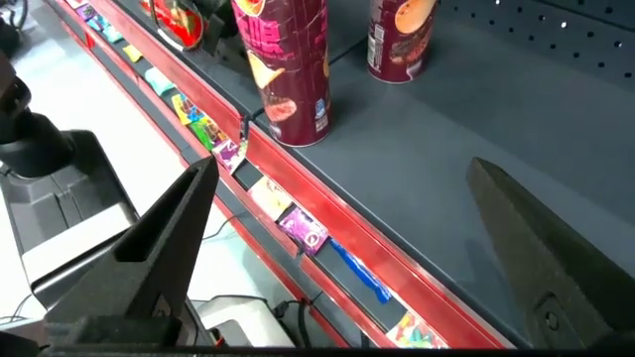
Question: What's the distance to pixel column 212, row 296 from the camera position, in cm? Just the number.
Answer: 114.3

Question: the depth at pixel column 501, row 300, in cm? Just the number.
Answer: 23.4

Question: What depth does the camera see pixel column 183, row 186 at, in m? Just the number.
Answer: 0.103

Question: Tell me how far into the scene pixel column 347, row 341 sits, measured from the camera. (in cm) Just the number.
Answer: 95.4

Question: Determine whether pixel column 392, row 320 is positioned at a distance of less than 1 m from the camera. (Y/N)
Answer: Y

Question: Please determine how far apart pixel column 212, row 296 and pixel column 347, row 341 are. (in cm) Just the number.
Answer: 49.4

